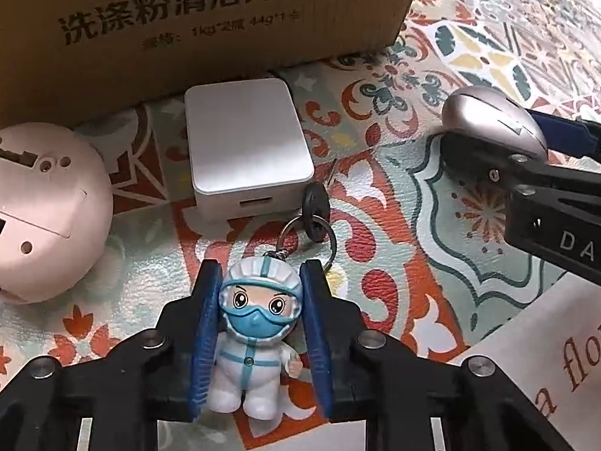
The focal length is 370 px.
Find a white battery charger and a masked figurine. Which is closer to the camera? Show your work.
White battery charger: at (252, 164), depth ≈ 12.9 cm
Masked figurine: at (259, 296), depth ≈ 10.0 cm
Compare the depths: 10.0 < 12.9
Closer to the camera: masked figurine
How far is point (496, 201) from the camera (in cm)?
15.4
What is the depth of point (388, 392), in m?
0.060
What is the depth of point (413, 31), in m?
0.224
